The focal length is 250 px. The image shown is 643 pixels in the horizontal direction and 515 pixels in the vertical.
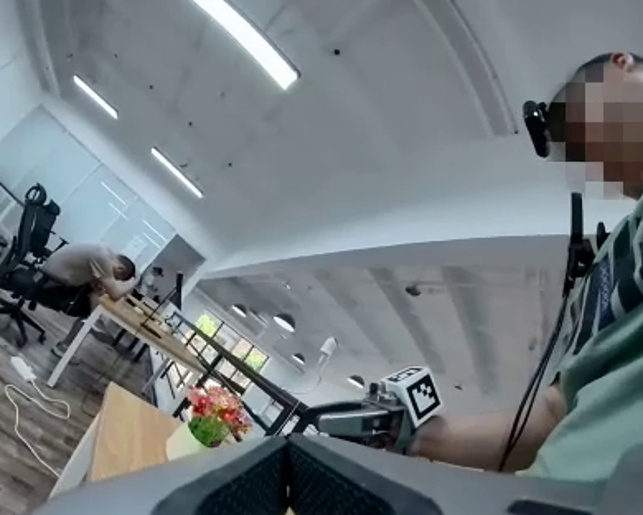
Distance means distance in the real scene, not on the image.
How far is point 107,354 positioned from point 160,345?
1776 millimetres

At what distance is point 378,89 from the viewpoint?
2352mm

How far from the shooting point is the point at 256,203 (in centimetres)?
500.4

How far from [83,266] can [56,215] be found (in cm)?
257.8

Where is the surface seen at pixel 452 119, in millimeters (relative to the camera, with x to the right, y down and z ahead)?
(1236, -1310, 2193)

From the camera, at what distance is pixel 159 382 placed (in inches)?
97.49

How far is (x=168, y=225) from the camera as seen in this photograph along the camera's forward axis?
15.603ft

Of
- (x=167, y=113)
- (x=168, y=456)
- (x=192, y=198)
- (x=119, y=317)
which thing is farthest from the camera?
(x=192, y=198)

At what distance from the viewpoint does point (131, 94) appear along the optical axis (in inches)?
152.69

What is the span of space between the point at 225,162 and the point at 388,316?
4.715m

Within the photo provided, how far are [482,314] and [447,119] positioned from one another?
302.1 cm

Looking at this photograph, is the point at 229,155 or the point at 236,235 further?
the point at 236,235

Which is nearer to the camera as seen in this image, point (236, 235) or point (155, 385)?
point (155, 385)

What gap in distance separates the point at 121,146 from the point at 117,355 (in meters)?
4.297

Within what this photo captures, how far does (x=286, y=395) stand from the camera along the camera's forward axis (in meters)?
1.269

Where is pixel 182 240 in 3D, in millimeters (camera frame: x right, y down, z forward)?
(-3041, -476, 5018)

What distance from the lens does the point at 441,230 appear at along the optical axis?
151.3 cm

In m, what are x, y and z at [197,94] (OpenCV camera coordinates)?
(-1.838, -2.676, 3.432)

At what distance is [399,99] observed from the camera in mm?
2328

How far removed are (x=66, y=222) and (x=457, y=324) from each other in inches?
295.21

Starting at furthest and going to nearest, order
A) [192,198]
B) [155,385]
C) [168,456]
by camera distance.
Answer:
[192,198] > [155,385] > [168,456]

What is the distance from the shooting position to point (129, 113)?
4081mm

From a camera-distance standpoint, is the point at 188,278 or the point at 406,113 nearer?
the point at 406,113
